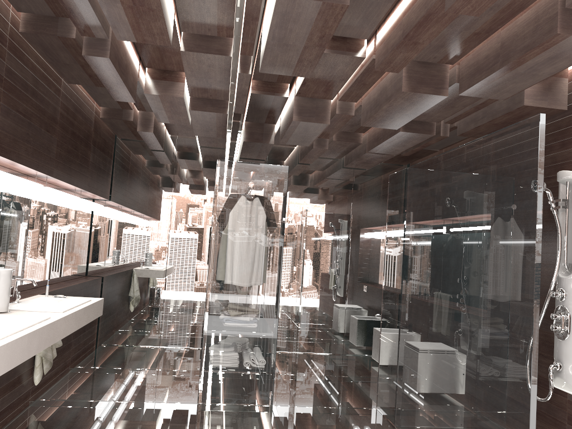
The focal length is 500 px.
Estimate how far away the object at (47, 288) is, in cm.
368.5
